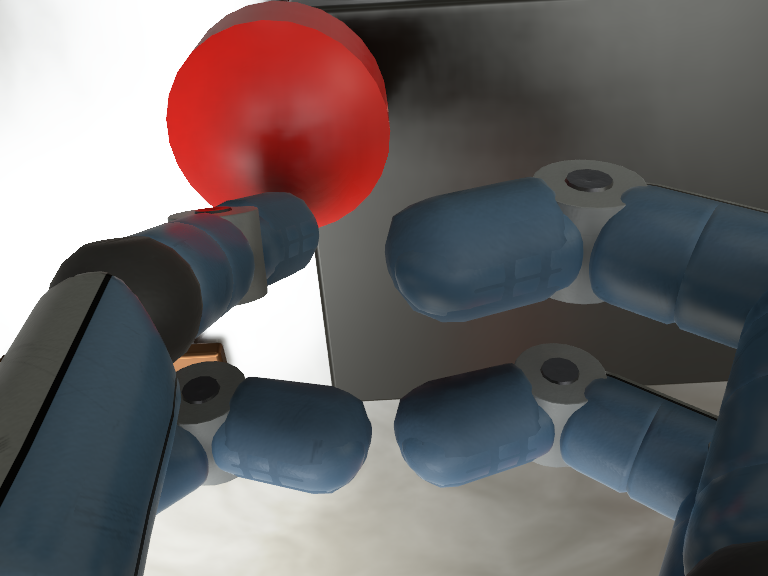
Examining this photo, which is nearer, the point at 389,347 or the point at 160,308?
the point at 160,308

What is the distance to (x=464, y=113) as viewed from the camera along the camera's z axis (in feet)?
0.581

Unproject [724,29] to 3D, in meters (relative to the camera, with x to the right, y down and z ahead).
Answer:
(0.088, -0.067, 0.166)

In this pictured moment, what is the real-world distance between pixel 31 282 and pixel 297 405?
17.9cm

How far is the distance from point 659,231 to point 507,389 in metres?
0.039

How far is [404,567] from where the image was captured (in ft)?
1.181

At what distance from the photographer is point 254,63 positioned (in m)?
0.130

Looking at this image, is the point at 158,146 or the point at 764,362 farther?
the point at 158,146

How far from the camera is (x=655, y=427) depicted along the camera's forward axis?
0.102 metres

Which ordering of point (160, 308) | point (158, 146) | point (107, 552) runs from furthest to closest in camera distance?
point (158, 146) → point (160, 308) → point (107, 552)

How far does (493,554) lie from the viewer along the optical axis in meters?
0.355

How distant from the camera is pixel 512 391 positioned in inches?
4.30

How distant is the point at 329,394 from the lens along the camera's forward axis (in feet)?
0.366

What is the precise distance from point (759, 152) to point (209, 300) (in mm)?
169

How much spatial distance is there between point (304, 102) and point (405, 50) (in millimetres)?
46

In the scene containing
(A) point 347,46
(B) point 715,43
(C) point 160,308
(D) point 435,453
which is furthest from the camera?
(B) point 715,43

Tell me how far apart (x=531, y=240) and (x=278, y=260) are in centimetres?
5.5

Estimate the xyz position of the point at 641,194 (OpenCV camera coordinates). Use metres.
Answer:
(0.035, -0.013, 0.087)

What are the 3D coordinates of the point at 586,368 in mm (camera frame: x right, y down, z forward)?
(36, 14, 114)

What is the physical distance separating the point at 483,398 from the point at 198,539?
28.2cm

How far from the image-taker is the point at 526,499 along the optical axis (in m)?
0.327

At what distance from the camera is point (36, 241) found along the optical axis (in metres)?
0.231
